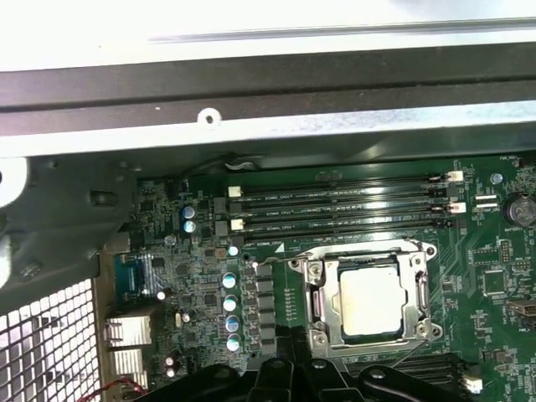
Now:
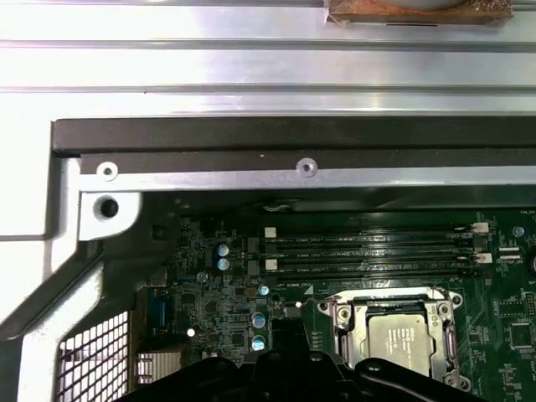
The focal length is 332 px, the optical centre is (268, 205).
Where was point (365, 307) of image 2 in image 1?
[337, 263]
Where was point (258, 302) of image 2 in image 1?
[229, 263]
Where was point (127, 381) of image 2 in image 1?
[97, 345]
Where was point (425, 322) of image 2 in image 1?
[398, 274]
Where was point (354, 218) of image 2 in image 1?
[324, 172]
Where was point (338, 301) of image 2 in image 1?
[310, 257]
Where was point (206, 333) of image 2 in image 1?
[178, 295]
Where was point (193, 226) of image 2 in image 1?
[158, 189]
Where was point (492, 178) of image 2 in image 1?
[426, 121]
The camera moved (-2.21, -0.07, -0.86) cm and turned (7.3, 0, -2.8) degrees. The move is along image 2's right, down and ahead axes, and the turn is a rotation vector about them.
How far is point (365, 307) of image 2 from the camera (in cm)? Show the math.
Same point in image 1: (337, 263)
Lens distortion: small
Corrected for the turn = (337, 263) rotated by (-7.3, 0, 2.8) degrees = (335, 311)
Shift in x = 335 - 365 = -30 px
Pixels from centre = 335 - 268 = 67 px
Depth = (focal length * move right - pixels from centre * move ahead) / shift = (332 * (-2.21) - 67 * (-0.86)) / (-30) = (-733.72 - (-57.62)) / (-30) = -676.1 / (-30) = 22.5 cm
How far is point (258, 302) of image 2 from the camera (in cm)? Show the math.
Same point in image 1: (229, 263)
Lens distortion: small
Corrected for the turn = (229, 263) rotated by (-7.3, 0, 2.8) degrees = (224, 306)
Shift in x = 224 - 258 = -34 px
Pixels from centre = 224 - 268 = -44 px
Depth = (focal length * move right - pixels from centre * move ahead) / shift = (332 * (-2.21) - (-44) * (-0.86)) / (-34) = (-733.72 - 37.84) / (-34) = -771.56 / (-34) = 22.7 cm
